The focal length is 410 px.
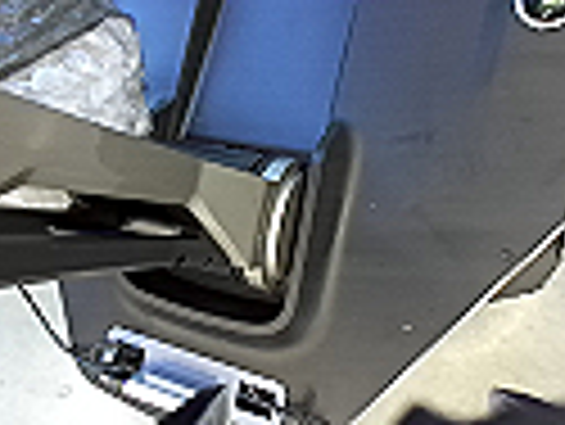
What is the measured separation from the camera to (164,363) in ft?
1.50

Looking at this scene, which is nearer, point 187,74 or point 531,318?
point 187,74

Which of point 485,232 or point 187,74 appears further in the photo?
point 187,74

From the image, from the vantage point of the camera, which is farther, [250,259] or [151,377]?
[151,377]

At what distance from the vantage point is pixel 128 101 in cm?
32.6

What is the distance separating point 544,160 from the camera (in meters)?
0.35

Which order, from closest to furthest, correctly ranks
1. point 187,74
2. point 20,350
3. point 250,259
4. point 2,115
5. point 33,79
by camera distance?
point 2,115 → point 33,79 → point 250,259 → point 187,74 → point 20,350

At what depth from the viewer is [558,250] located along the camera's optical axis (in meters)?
0.35

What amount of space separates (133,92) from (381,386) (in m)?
0.33

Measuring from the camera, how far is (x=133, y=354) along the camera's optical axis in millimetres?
471

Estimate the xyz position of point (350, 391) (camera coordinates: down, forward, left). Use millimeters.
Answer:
(166, 377, -63)

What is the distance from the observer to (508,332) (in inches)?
23.75

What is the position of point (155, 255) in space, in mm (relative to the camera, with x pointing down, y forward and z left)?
(28, 266, 81)

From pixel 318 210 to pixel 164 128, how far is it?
0.21m

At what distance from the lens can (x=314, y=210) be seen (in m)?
0.39

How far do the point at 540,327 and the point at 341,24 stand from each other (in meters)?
0.52

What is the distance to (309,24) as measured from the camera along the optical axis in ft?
1.45

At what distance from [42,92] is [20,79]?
0.046 ft

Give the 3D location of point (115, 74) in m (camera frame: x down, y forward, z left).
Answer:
(-0.103, 0.311, 0.124)

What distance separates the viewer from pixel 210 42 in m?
0.49

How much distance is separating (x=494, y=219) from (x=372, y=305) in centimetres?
13.4

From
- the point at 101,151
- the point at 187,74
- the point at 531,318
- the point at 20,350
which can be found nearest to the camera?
the point at 101,151

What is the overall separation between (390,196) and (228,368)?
0.24m
